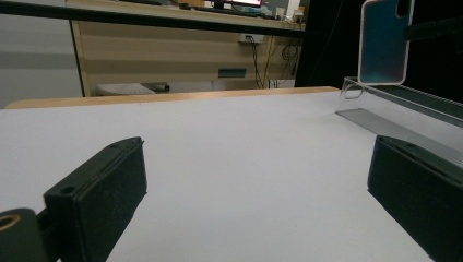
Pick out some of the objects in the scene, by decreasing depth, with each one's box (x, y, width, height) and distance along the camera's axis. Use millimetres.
1. white power outlet: [239, 34, 25, 10]; 1534 mm
2. clear plastic box: [336, 78, 127, 90]; 406 mm

